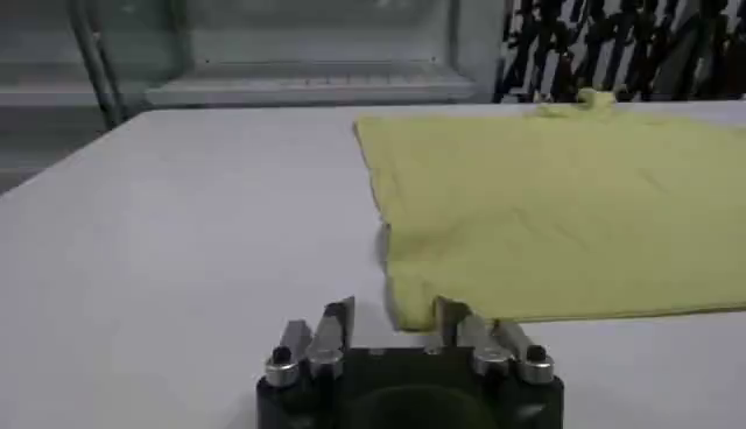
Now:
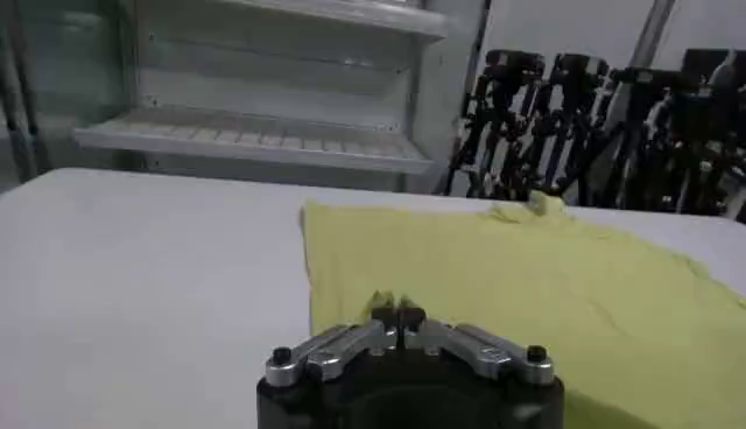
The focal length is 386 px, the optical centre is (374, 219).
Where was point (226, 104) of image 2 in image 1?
[272, 54]
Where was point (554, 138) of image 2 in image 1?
[611, 43]
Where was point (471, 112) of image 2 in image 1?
[515, 30]
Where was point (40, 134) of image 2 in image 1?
[120, 99]
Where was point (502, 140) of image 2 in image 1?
[552, 52]
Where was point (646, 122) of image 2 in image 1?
[723, 13]
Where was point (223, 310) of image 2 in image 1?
[304, 192]
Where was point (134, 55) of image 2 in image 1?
[184, 17]
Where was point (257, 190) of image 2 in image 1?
[315, 114]
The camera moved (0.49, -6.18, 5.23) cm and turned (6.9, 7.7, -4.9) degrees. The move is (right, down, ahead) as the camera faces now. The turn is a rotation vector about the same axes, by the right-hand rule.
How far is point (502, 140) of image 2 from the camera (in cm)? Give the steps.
Same point in image 1: (552, 52)
Lens distortion: small
Without the rotation = (552, 52) rotated by (-6.9, -7.7, 4.9) degrees = (497, 124)
Parallax in y = 124 - 140 = -16 px
Pixels from centre = 124 - 219 = -95 px
Depth = (focal length · move down - pixels from centre · move ahead) / parallax = (386 · (-6.18) - (-95) · 5.23) / (-16) = (-2385.48 - (-496.85)) / (-16) = -1888.63 / (-16) = 118.0 cm
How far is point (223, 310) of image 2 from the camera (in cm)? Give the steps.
Same point in image 1: (304, 192)
Lens distortion: small
Without the rotation = (304, 192) rotated by (-6.9, -7.7, 4.9) degrees = (250, 230)
Parallax in y = 230 - 310 = -80 px
Pixels from centre = 230 - 219 = 11 px
Depth = (focal length · move down - pixels from centre · move ahead) / parallax = (386 · (-6.18) - 11 · 5.23) / (-80) = (-2385.48 - 57.53) / (-80) = -2443.01 / (-80) = 30.5 cm
